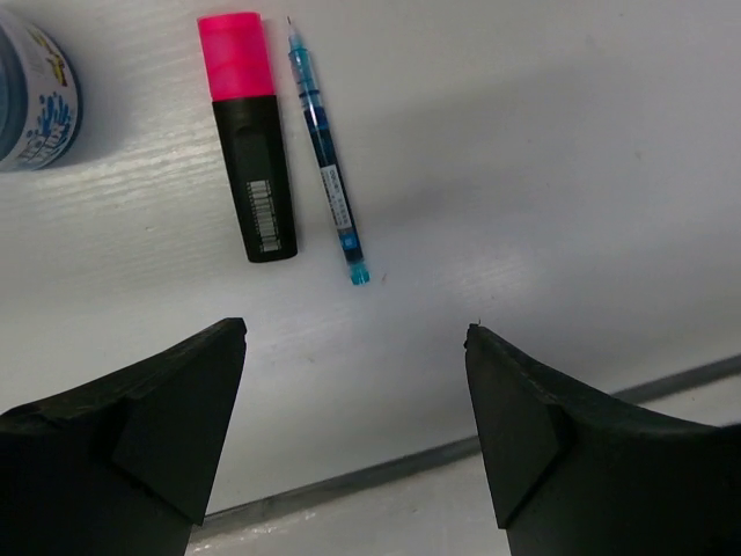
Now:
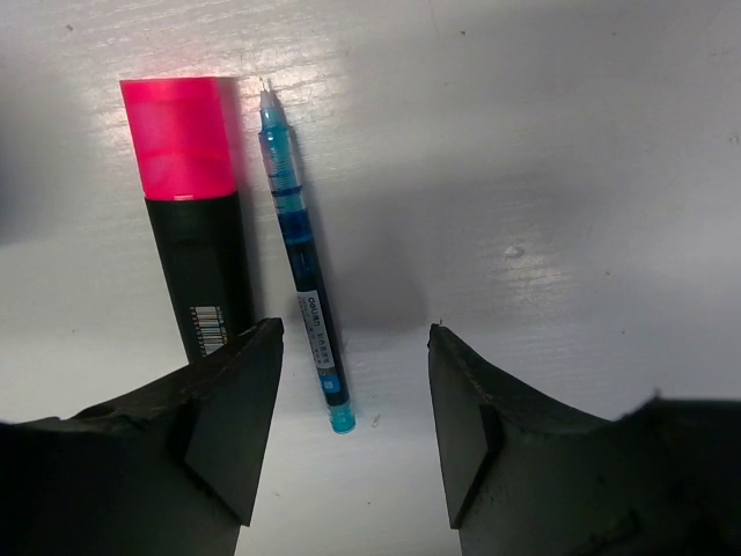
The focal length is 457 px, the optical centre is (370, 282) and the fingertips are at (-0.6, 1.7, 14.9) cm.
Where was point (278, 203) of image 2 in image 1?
[303, 102]
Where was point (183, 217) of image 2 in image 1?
[242, 110]
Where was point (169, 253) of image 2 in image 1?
[230, 139]
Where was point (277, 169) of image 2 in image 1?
[301, 77]
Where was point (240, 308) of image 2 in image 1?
[281, 183]
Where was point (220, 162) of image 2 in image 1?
[264, 72]
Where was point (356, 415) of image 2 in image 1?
[370, 271]
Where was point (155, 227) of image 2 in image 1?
[219, 122]
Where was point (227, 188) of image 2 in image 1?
[270, 90]
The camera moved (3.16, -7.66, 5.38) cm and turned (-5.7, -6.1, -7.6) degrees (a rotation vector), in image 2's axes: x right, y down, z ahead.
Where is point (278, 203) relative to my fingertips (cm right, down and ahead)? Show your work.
Same point in image 1: (303, 102)
Lens distortion: small
Without the rotation = (303, 102) rotated by (5.7, 6.1, 7.6) degrees = (378, 44)
Shift in y = 44 - 203 = -159 px
Pixels from centre = 44 - 282 = -238 px
Depth = (focal length × move down - pixels from centre × move ahead) / shift = (457 × (-7.66) - (-238) × 5.38) / (-159) = (-3500.62 - (-1280.44)) / (-159) = -2220.18 / (-159) = 14.0 cm
Right of the camera = (x - centre x) × depth / focal length = (278 - 370) × 14.0 / 457 = -2.8 cm
Down from the camera = (y - centre y) × depth / focal length = (203 - 282) × 14.0 / 457 = -2.4 cm
Offset = (right, down, depth) - fingertips = (-2.8, -2.4, 14.0) - (-0.6, 1.7, 14.9) = (-2.2, -4.1, -0.9) cm
Would closing now pinch that exact spot? no
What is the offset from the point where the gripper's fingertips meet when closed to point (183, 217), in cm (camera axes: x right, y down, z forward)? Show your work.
Same point in image 1: (242, 110)
Lens distortion: small
Without the rotation = (242, 110) rotated by (5.7, 6.1, 7.6) degrees = (316, 48)
Shift in y = 48 - 217 = -169 px
Pixels from centre = 48 - 282 = -234 px
Depth = (focal length × move down - pixels from centre × move ahead) / shift = (457 × (-7.66) - (-234) × 5.38) / (-169) = (-3500.62 - (-1258.92)) / (-169) = -2241.7 / (-169) = 13.3 cm
Right of the camera = (x - centre x) × depth / focal length = (183 - 370) × 13.3 / 457 = -5.4 cm
Down from the camera = (y - centre y) × depth / focal length = (217 - 282) × 13.3 / 457 = -1.9 cm
Offset = (right, down, depth) - fingertips = (-5.4, -1.9, 13.3) - (-0.6, 1.7, 14.9) = (-4.8, -3.6, -1.6) cm
Would closing now pinch that exact spot? no
